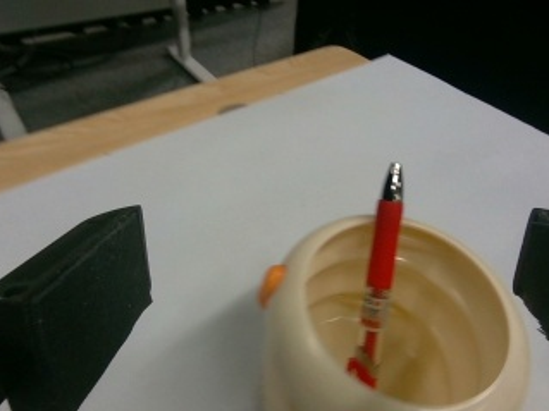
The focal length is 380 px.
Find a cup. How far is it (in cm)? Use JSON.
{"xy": [302, 343], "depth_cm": 12.8}
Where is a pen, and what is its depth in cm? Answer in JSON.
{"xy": [382, 250], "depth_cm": 15.9}
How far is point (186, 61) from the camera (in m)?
1.67
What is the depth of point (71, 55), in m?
1.70
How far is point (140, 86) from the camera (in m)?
1.58
